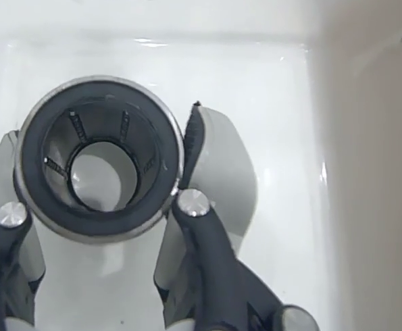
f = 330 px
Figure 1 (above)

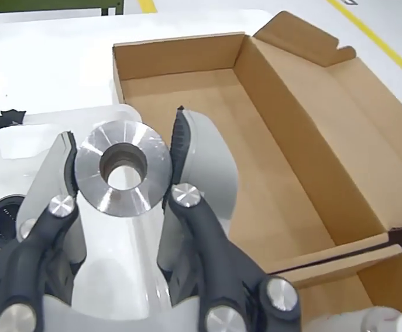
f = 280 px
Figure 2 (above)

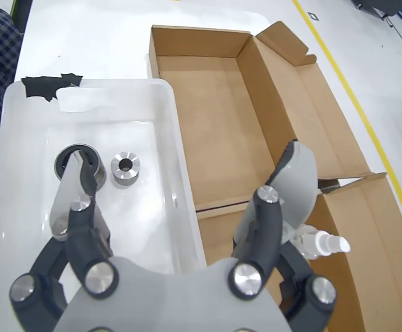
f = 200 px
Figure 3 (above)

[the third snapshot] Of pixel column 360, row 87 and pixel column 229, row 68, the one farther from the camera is pixel column 360, row 87.
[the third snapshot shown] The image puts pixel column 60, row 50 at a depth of 13 in.
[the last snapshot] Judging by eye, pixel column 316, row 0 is 83 in from the camera.
